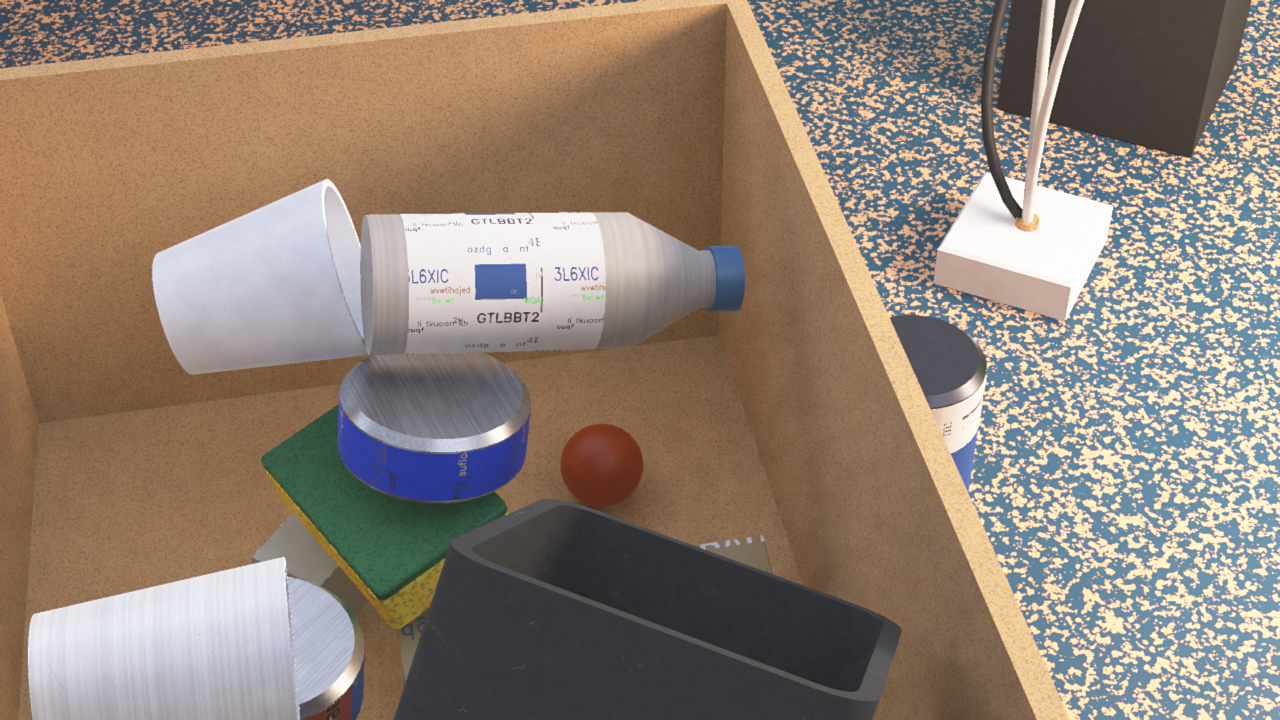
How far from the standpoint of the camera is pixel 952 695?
27.94 inches

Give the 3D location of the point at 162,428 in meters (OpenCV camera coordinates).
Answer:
(-0.259, 0.037, 1.039)

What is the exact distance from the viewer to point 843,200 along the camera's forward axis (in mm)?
1195

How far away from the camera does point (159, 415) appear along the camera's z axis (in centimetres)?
104.6

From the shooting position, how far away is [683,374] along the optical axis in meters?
1.069

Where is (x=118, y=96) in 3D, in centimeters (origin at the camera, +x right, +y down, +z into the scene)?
(-25.1, -12.7, 92.0)

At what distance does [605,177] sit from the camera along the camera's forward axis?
3.301ft

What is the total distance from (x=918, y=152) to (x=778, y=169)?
0.370 m

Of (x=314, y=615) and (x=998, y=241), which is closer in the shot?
(x=314, y=615)

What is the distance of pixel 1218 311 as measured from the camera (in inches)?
43.74

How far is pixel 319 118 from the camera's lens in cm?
95.0

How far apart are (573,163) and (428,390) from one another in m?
0.198

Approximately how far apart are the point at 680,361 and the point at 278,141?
26.2cm

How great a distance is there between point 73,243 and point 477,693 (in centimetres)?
47.5

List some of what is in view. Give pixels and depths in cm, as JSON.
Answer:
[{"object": "bottle", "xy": [532, 282], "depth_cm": 82.4}, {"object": "ball", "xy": [601, 465], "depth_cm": 96.3}]

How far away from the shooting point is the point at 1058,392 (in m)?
1.060

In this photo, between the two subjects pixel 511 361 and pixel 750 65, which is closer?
pixel 750 65

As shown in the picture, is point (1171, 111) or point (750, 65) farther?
point (1171, 111)
